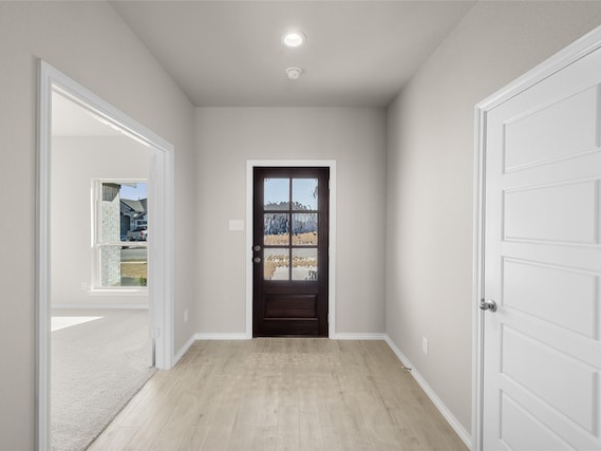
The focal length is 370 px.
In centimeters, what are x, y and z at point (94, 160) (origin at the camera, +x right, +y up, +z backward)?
(-320, 102, -572)

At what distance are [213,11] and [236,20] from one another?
164mm

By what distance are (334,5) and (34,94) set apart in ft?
5.52

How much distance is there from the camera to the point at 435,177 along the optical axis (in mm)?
2829

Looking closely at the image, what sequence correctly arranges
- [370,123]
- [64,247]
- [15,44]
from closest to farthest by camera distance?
[15,44] < [370,123] < [64,247]

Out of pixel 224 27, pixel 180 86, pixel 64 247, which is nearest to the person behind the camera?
pixel 224 27

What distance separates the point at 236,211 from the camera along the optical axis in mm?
4175

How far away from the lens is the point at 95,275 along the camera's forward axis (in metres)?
5.72

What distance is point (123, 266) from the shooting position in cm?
588

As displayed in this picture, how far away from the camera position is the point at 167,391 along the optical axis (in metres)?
2.87

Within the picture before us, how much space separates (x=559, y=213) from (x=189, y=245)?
129 inches

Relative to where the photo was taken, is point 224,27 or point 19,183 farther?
point 224,27

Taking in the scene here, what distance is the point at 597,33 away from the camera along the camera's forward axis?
4.36ft

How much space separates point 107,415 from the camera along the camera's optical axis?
2465mm

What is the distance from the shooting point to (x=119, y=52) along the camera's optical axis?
92.3 inches

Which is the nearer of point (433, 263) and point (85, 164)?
point (433, 263)

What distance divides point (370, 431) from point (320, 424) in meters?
0.32

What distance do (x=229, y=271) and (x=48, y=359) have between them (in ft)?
8.31

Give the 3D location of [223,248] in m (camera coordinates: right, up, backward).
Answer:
(-0.87, -0.26, -4.17)

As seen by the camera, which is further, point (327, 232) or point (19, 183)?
point (327, 232)

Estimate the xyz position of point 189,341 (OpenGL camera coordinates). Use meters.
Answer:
(-1.18, -1.23, -3.93)

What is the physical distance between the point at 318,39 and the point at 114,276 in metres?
4.92

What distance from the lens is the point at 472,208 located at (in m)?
2.23
